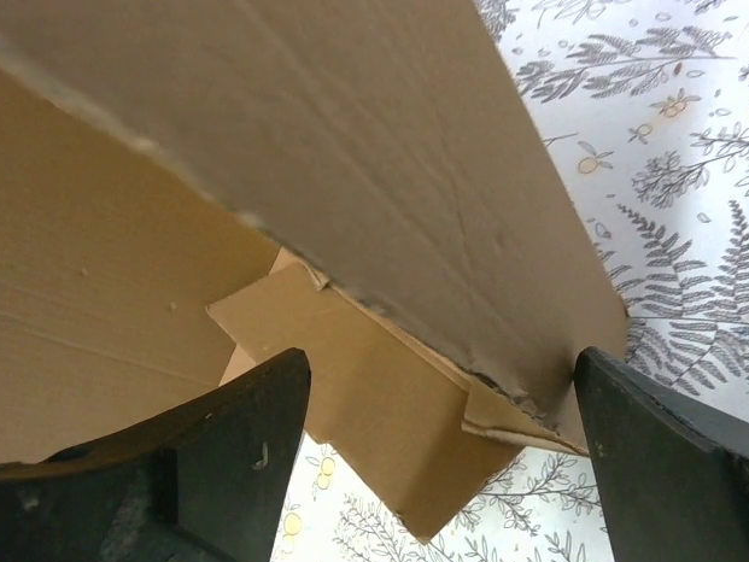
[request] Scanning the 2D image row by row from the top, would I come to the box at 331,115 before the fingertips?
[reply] Yes.
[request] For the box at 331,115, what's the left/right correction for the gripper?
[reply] 1.7 centimeters left, roughly.
